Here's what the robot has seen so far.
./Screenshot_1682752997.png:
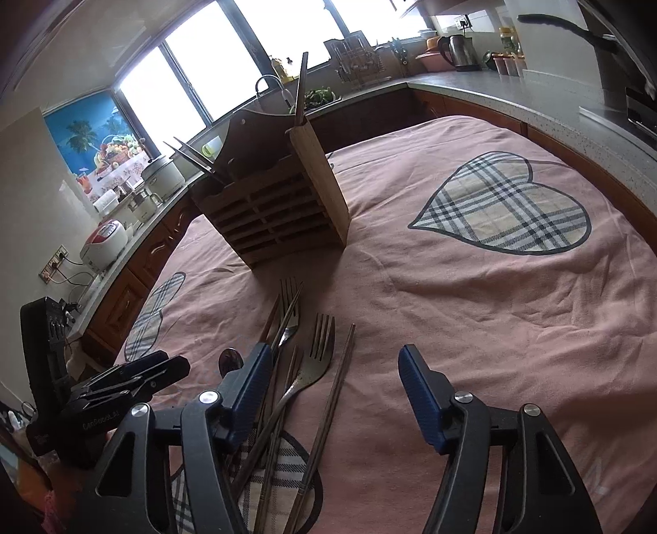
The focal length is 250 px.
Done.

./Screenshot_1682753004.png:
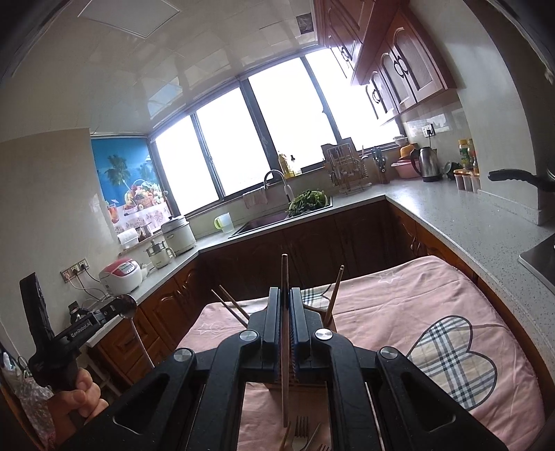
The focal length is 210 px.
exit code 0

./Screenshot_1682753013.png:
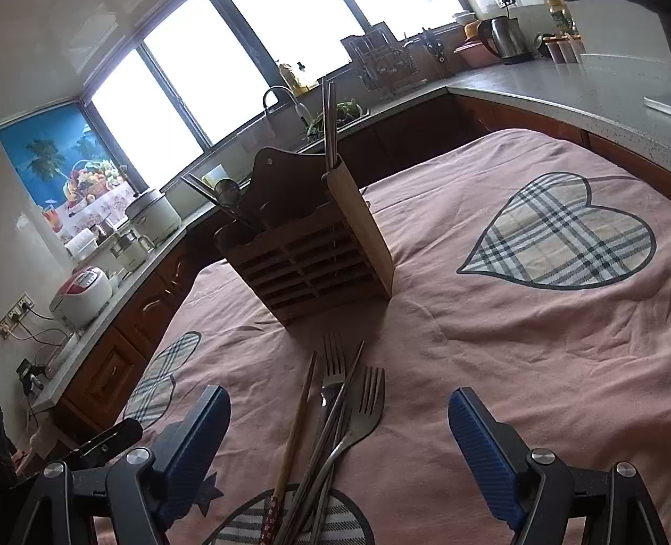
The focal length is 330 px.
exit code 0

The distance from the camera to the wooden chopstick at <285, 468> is 21.2 centimeters.
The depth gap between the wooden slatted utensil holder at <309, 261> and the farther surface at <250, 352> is 5.3 centimeters.
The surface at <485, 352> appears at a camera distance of 21.2 centimeters.
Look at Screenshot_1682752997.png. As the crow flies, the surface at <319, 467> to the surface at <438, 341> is 11.4 centimeters.
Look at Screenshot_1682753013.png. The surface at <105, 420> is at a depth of 83.3 centimeters.
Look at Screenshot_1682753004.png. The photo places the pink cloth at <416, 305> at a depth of 38.5 centimeters.
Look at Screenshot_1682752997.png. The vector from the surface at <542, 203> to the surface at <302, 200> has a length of 24.7 centimeters.
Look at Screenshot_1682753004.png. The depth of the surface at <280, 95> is 176.6 centimeters.
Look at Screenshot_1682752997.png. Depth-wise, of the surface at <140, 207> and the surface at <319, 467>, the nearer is the surface at <319, 467>.
